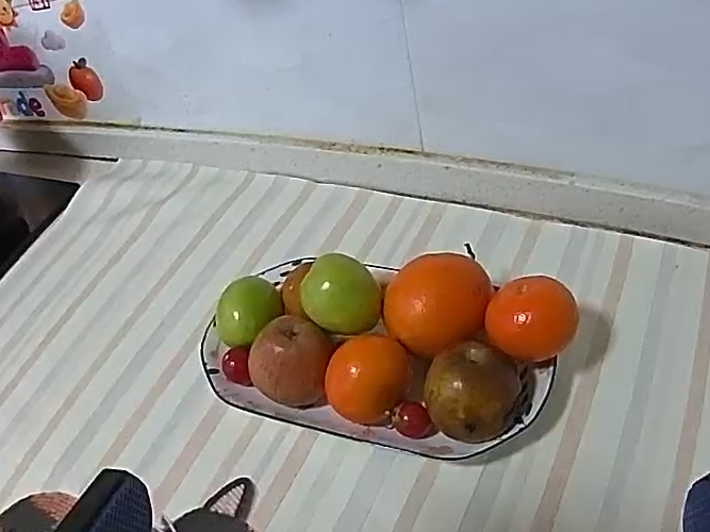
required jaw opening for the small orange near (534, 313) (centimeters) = 6
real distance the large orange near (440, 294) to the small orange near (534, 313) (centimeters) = 7
